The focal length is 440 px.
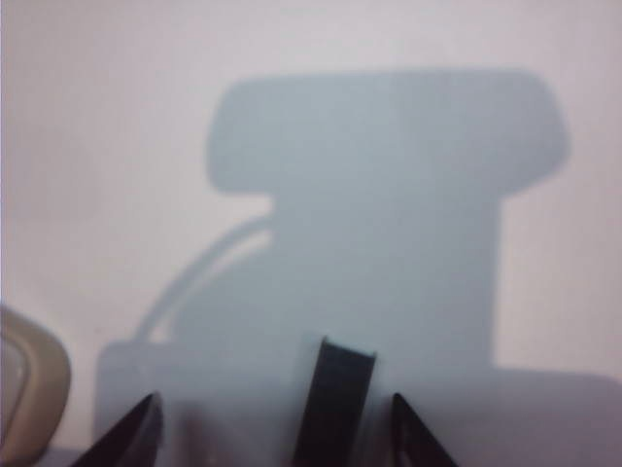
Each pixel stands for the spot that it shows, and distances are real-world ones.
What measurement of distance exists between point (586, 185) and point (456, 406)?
0.055m

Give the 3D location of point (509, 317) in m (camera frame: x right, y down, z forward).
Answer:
(0.042, 0.019, 0.097)

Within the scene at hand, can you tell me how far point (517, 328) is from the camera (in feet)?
0.318

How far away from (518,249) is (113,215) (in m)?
0.097

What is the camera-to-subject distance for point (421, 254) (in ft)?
0.328

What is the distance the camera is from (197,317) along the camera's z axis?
10.9 cm

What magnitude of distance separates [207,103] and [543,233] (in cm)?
8.3

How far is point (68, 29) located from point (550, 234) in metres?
0.127

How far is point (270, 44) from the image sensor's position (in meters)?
0.105

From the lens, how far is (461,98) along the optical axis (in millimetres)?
98

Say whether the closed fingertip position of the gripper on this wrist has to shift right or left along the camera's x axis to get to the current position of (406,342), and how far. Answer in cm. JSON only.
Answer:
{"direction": "right", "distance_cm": 2.9}

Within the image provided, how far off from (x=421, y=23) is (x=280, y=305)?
0.236 feet

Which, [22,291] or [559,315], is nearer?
[559,315]

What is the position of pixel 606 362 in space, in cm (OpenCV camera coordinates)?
(6.2, 2.8, 9.4)

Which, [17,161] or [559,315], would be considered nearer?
[559,315]

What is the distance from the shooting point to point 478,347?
0.322 ft

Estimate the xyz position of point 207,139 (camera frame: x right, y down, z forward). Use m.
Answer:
(-0.027, -0.023, 0.108)

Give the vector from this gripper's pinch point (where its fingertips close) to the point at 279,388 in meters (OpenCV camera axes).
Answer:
(0.000, 0.000, 0.010)

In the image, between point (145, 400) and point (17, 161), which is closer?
point (145, 400)

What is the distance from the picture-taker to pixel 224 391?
10.8cm

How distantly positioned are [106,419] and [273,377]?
0.046m

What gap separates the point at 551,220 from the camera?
0.313ft

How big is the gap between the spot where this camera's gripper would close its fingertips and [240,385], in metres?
0.015

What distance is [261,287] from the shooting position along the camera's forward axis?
106 mm

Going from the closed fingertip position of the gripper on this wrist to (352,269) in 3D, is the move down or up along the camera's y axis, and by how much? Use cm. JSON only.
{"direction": "up", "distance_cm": 2.9}
